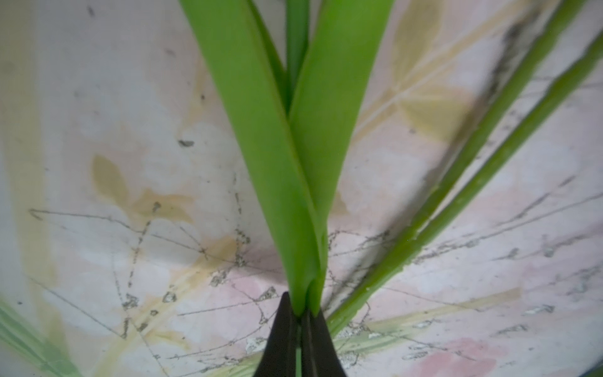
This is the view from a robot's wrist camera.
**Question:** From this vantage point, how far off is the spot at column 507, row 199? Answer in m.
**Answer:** It's about 0.088 m away.

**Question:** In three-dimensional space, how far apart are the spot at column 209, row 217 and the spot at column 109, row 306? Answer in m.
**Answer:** Approximately 0.077 m.

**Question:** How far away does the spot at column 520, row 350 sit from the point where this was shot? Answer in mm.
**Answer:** It's 137 mm away.

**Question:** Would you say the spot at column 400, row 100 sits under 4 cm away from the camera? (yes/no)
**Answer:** No

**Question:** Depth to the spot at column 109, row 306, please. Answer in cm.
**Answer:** Close to 10.6 cm.

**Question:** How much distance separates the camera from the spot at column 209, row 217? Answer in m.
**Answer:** Around 0.087 m.

